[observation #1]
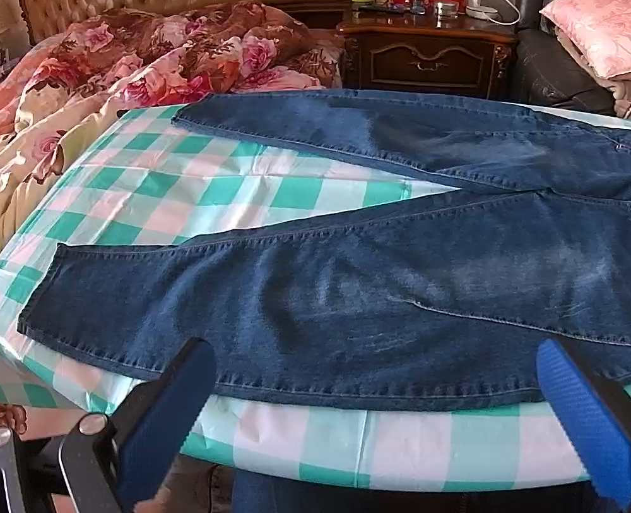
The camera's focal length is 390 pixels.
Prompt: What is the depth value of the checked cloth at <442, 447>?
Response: 26.1 cm

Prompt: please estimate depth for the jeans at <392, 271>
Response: 37.8 cm

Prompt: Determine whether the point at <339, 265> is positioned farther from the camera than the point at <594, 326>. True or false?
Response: true

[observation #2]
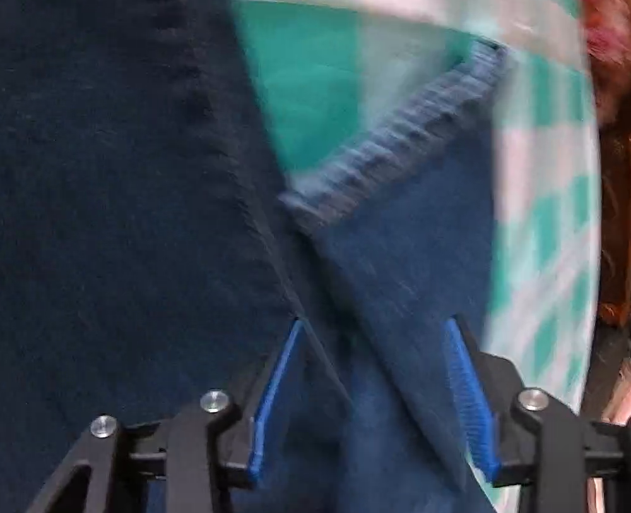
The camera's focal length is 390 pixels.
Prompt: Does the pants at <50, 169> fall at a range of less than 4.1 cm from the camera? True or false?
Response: false

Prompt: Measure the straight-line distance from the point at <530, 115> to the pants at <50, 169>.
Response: 27.8 cm

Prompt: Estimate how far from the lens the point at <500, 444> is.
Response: 6.5 cm

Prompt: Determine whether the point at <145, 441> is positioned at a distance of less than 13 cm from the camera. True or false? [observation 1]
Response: true

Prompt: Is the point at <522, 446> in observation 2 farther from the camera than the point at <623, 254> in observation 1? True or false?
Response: false

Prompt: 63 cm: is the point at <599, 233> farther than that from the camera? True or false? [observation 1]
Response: false

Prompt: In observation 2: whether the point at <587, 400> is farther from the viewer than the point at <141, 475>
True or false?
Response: true

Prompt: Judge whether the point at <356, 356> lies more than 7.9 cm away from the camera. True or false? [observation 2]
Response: true

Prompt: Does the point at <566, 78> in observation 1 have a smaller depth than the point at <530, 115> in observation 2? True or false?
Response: false

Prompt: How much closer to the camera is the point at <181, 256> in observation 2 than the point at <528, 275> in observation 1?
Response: 23.4 cm

